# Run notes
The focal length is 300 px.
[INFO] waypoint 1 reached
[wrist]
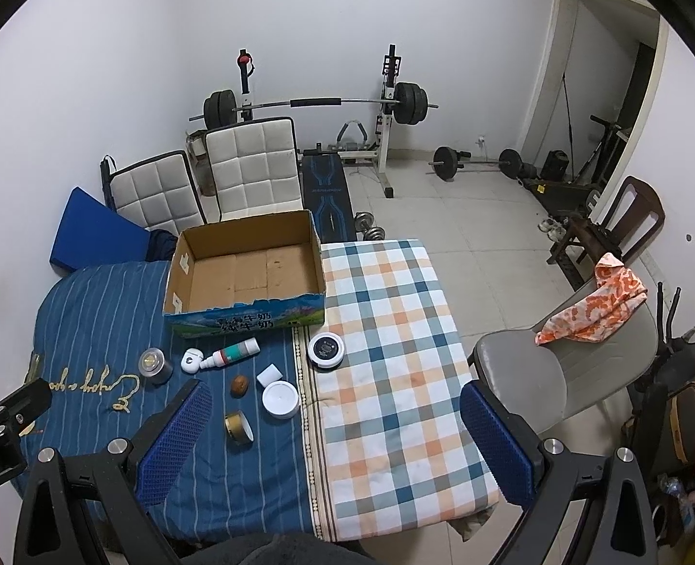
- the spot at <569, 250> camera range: 190.3 cm
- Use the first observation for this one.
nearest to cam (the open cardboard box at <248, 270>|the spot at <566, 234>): the open cardboard box at <248, 270>
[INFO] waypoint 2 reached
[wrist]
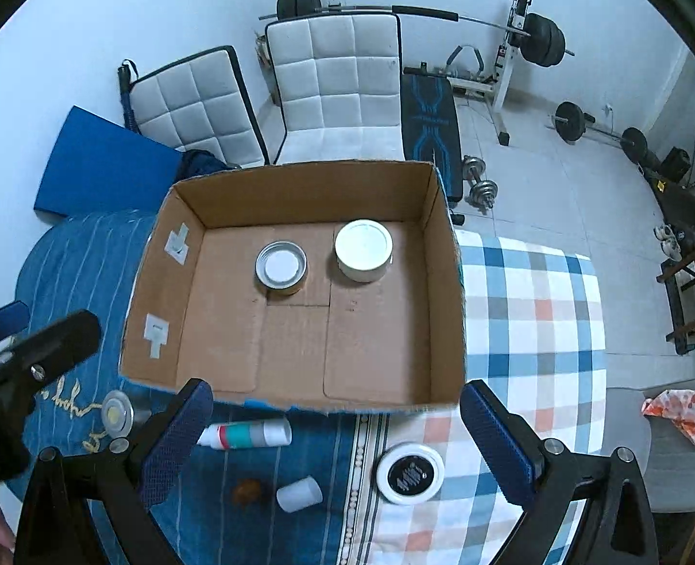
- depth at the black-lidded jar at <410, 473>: 25.8 cm
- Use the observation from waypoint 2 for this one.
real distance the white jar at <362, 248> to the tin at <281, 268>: 10.2 cm
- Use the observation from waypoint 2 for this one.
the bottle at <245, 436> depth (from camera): 28.1 cm
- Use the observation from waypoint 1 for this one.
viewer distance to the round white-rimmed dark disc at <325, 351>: 57.2 cm
